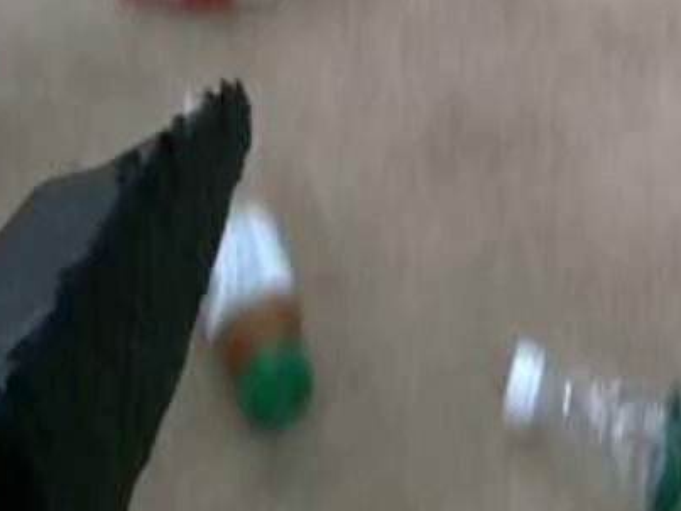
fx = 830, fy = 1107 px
From the camera's point of view, which is nearer: the surface at 433,432 or the surface at 565,176?

The surface at 433,432

Identify whichever of the surface at 240,400 and the surface at 332,139 lies farther from the camera.

The surface at 332,139

Find the depth of the surface at 553,361. [centimetres] No need to be exact. Spell it out.

Fifty-three centimetres

Depth reading at the surface at 514,75? [centimetres] No need to be exact. Spell it out.

Sixty-six centimetres

From the camera, how far is the surface at 663,146? [centimetres] No need to be exact. Spell it out.

Sixty-four centimetres

I'm wondering how far the surface at 514,75 is from the surface at 433,432. [centimetres] No need to be exact. Spell it out.

Twenty-six centimetres

